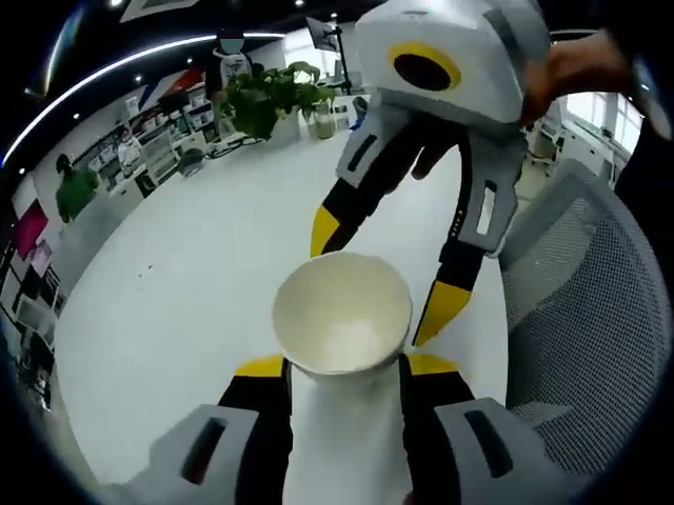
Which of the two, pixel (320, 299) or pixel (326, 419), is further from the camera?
pixel (326, 419)

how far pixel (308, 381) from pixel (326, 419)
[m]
about 0.042 metres

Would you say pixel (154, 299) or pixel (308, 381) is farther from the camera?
pixel (154, 299)

